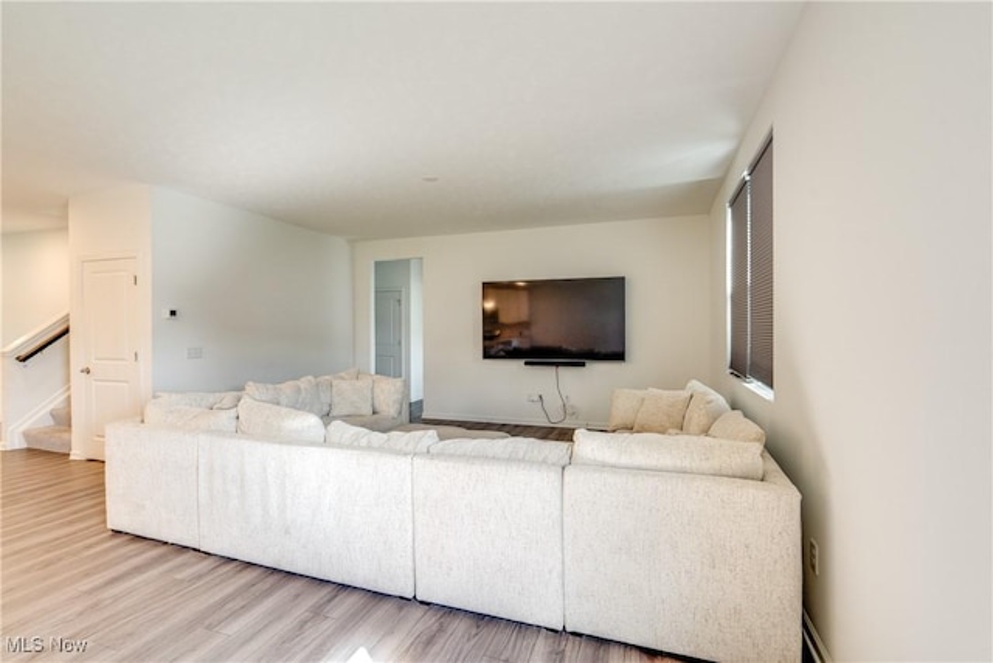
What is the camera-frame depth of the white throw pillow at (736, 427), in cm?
217.8
